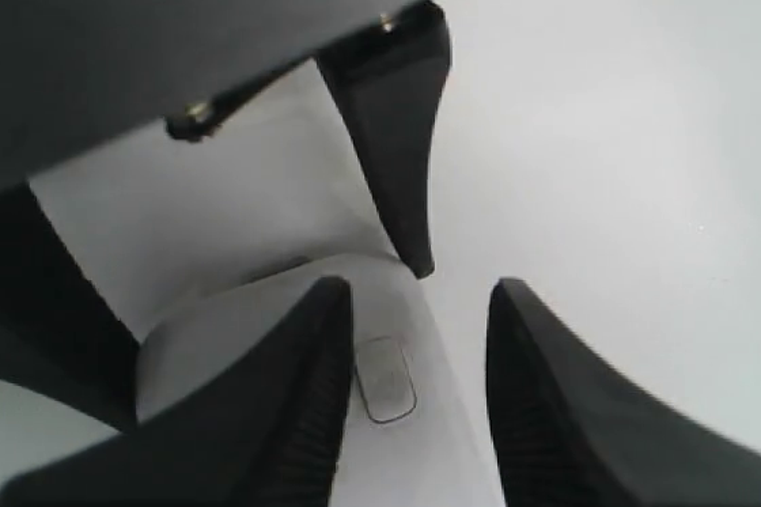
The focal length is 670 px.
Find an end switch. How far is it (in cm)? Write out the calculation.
Location: (386, 378)
Edges: (372, 340), (395, 419)
Size in pixels = √((395 - 372)² + (419 - 340)²) = 82 px
Physical size ≈ 1.8 cm
Distance = focal length · physical size / size in pixels = 670 · 1.8 / 82 = 14.7 cm
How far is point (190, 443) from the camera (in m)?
0.064
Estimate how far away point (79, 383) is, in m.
0.139
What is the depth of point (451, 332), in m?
0.186
